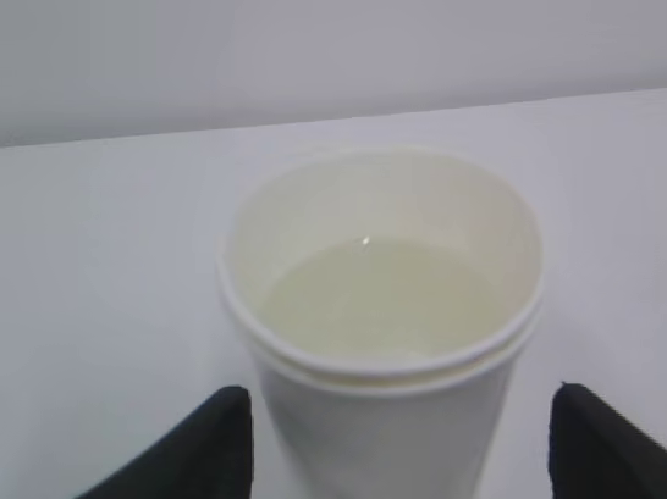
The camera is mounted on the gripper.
**By how much, and which way, is the cup at x=384, y=477 off to the side of the gripper?**
left by 4 mm

